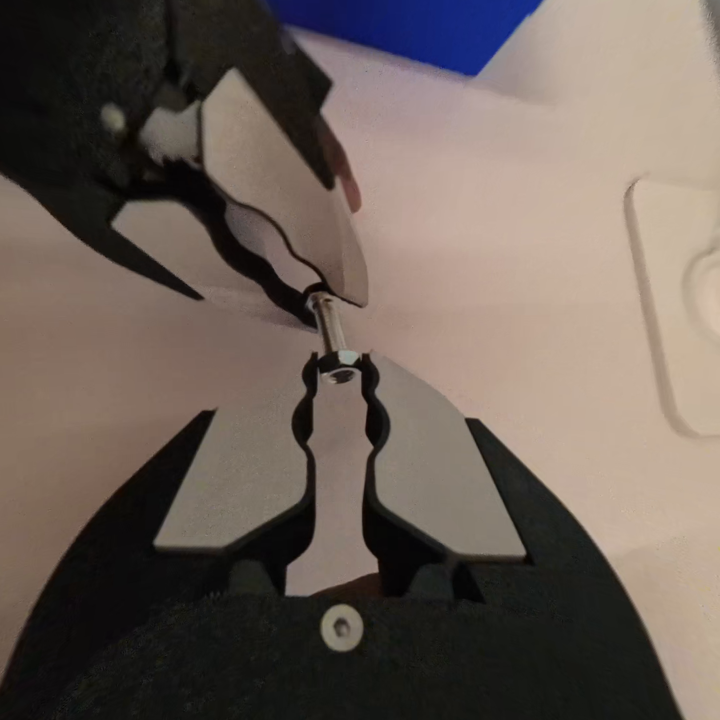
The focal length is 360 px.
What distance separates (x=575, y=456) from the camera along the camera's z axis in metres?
0.259

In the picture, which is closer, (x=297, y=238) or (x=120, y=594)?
(x=120, y=594)

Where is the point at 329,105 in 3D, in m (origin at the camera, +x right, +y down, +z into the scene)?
(-0.021, -0.167, 0.244)

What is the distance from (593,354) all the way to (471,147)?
7.08 inches

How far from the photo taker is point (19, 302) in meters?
0.165

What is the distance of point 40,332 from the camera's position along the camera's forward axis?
0.545ft

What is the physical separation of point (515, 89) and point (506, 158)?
65 millimetres

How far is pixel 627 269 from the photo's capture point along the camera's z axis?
31.1 centimetres

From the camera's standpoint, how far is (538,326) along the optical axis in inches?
10.64

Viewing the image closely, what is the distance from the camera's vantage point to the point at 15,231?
170mm

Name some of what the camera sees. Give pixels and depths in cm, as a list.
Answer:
- silver hex nut (338, 365): 13.6 cm
- bolt (326, 324): 14.8 cm
- blue bin (375, 5): 23.3 cm

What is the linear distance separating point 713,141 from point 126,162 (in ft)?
1.713

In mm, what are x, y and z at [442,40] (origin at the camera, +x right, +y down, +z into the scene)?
(55, -215, 257)

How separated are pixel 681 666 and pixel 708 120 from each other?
48.4 centimetres

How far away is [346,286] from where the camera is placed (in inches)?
5.80

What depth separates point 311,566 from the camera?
18.8 cm

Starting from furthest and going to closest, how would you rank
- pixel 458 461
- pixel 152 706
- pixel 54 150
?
1. pixel 54 150
2. pixel 458 461
3. pixel 152 706

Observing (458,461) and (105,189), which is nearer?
(458,461)
